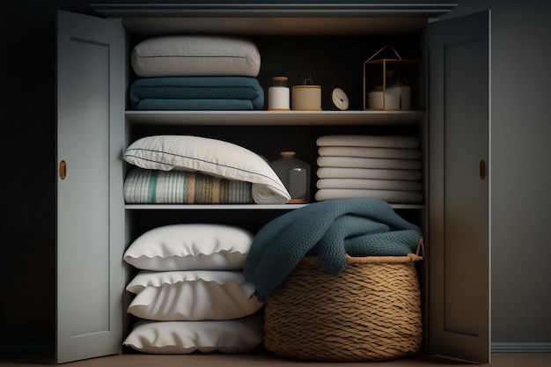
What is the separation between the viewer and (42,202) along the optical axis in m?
3.43

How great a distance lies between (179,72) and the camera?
3244 mm

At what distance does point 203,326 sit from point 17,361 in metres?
0.84

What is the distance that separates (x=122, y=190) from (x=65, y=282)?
0.48 m

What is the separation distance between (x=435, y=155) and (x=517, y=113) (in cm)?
56

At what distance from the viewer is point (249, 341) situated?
3148 millimetres

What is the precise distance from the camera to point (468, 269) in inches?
118

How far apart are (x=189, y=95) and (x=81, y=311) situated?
1075 mm

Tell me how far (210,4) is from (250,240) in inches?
41.5

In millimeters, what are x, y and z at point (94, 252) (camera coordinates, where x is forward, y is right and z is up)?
(3068, -790, -300)

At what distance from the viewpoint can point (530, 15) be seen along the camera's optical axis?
340 cm

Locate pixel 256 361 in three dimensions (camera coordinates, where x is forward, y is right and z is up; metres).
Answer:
(3.03, -0.08, -0.77)

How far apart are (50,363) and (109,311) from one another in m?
0.33

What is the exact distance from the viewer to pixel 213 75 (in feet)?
10.7

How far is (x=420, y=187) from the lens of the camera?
3297 mm

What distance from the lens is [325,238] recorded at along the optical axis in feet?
9.57

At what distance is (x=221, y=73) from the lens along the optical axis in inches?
128

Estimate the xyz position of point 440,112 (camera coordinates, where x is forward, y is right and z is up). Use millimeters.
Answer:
(3117, 732, 316)
